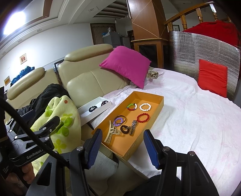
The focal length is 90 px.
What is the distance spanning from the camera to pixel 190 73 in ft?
2.953

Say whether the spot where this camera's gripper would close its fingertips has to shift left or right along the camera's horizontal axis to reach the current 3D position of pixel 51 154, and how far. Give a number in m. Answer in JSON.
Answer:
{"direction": "left", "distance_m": 0.064}

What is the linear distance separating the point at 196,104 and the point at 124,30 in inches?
233.25

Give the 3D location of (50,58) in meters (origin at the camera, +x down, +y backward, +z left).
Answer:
(-1.957, -2.571, 2.912)

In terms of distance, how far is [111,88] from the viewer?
0.749 metres

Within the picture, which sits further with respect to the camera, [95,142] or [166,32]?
[166,32]

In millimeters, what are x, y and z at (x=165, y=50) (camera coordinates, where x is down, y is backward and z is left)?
(-696, -918, -543)

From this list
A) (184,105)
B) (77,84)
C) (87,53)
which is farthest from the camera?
(87,53)

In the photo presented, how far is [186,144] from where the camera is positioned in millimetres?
288

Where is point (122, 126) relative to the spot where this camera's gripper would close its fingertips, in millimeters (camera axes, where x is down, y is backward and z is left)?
(58, -310, -2)

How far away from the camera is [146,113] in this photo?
46.8 cm

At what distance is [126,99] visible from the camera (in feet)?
1.769

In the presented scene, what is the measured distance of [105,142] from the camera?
38.4cm

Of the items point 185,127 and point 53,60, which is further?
point 53,60

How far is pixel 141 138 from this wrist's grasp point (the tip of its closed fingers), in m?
0.247

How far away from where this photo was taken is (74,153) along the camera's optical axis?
0.075 metres

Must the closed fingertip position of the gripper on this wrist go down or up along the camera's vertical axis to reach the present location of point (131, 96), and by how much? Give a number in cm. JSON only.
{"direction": "up", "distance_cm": 9.7}

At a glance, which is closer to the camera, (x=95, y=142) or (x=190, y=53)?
(x=95, y=142)

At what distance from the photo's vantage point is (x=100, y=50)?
2.565 feet

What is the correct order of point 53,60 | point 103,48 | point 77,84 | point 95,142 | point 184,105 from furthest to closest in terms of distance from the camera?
point 53,60 → point 103,48 → point 77,84 → point 184,105 → point 95,142

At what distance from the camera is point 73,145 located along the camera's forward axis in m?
0.307

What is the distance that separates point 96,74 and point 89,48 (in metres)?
0.304

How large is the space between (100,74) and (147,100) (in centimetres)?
43.8

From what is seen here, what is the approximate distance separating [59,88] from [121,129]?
0.552 m

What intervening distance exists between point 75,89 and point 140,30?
1057 mm

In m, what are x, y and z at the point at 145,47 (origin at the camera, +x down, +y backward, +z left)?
(-0.759, -1.004, -0.302)

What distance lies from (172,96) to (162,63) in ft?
2.037
